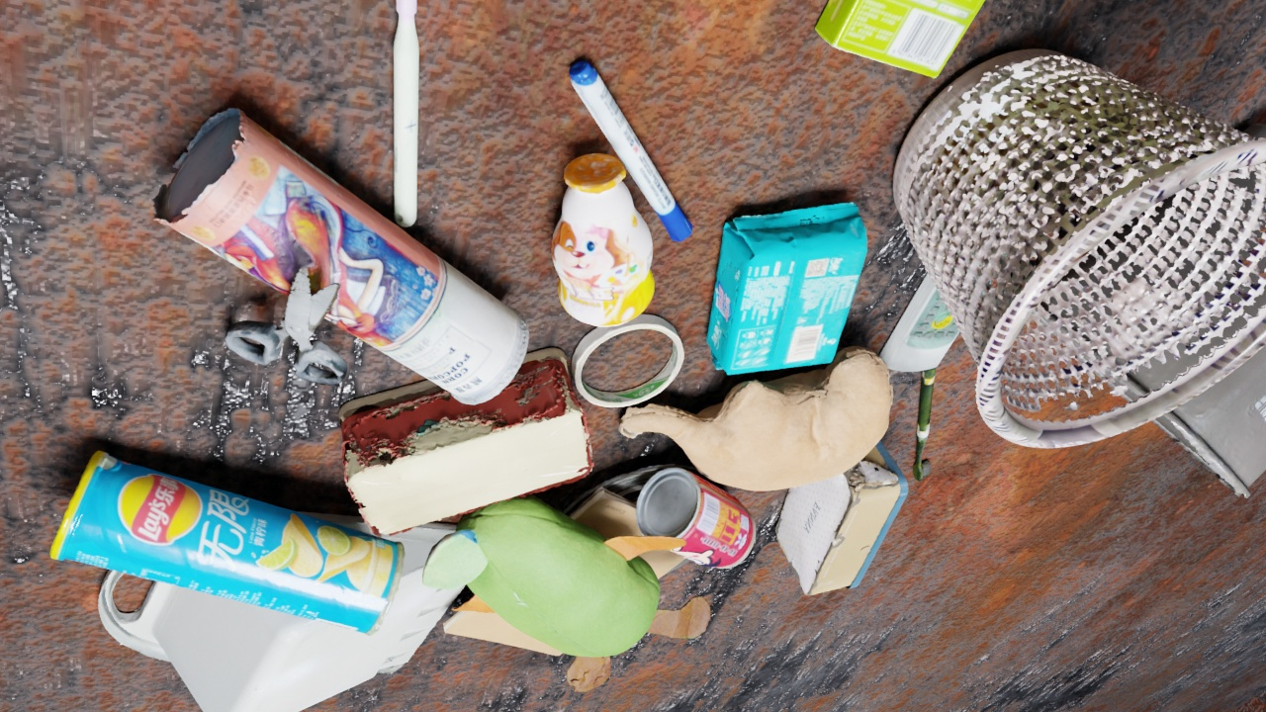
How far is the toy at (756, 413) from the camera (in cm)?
74.3
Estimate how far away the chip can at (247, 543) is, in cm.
61.9
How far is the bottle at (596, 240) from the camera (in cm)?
56.2
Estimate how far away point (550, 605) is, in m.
0.691
